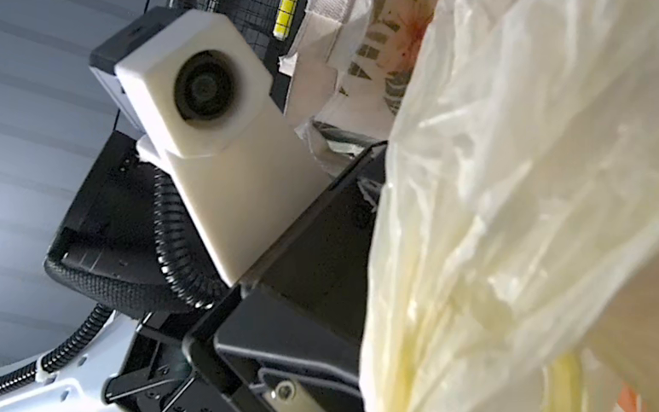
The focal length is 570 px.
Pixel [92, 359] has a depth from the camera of 35.6 centimetres.
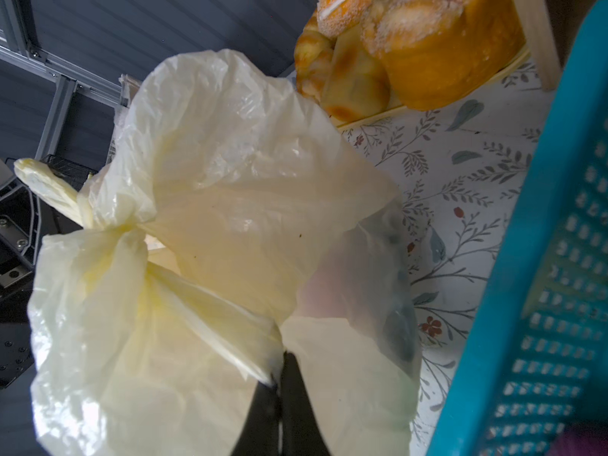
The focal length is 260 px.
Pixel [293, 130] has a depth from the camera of 13.8 centimetres.
